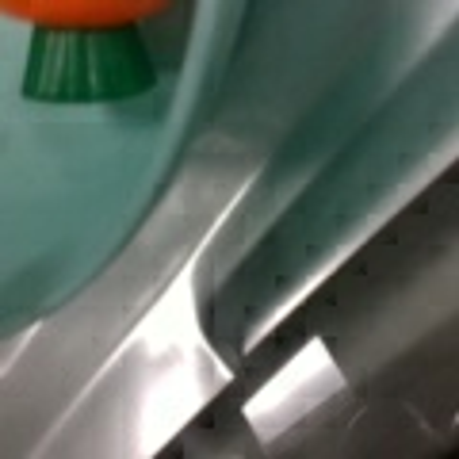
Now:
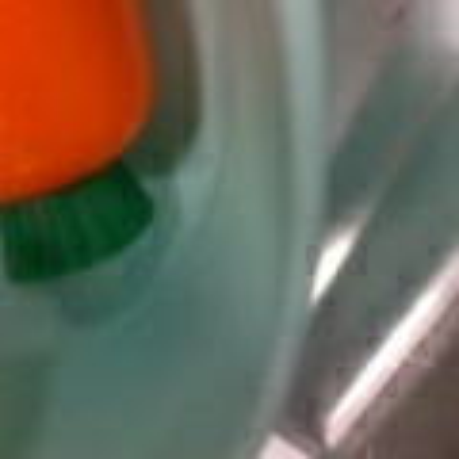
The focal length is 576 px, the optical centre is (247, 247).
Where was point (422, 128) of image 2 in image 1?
[391, 88]
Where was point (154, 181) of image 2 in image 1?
[166, 72]
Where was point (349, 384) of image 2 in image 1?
[275, 303]
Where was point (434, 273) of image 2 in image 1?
[366, 217]
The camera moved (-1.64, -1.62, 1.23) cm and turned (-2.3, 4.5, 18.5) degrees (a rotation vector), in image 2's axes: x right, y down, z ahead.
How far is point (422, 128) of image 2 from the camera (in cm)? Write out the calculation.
Same point in image 1: (391, 88)
Lens distortion: small
Without the rotation = (391, 88) rotated by (2.3, -4.5, -18.5) degrees = (285, 35)
Shift in x = 285 - 422 = -137 px
Pixels from centre = 285 - 247 = 38 px
Depth = (focal length * move right - pixels from centre * move ahead) / shift = (576 * (-1.64) - 38 * 1.23) / (-137) = (-944.64 - 46.74) / (-137) = -991.38 / (-137) = 7.2 cm
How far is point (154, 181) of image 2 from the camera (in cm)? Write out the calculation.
Same point in image 1: (166, 72)
Lens distortion: small
Without the rotation = (166, 72) rotated by (2.3, -4.5, -18.5) degrees = (62, 87)
Shift in y = 87 - 181 = -94 px
Pixels from centre = 87 - 247 = -160 px
Depth = (focal length * move down - pixels from centre * move ahead) / shift = (576 * (-1.62) - (-160) * 1.23) / (-94) = (-933.12 - (-196.8)) / (-94) = -736.32 / (-94) = 7.8 cm
